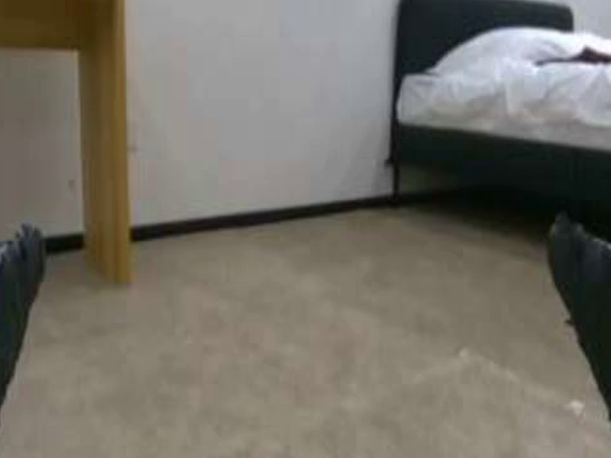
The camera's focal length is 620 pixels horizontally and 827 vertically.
Pixel 390,258 farther than pixel 281,354 by? (Unit: m) Format: JSON Answer: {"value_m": 0.85}
Say the depth of pixel 508,82. (Unit: m) Format: JSON Answer: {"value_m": 2.74}
Can you tell how far pixel 12,162 is from the camera? (Unit: m) Format: JSON Answer: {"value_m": 2.15}
camera to pixel 398,278 distance pls
(Unit: m) Format: JSON Answer: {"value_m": 2.20}
Depth reading at pixel 417,267? (Unit: m) Format: JSON Answer: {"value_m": 2.30}
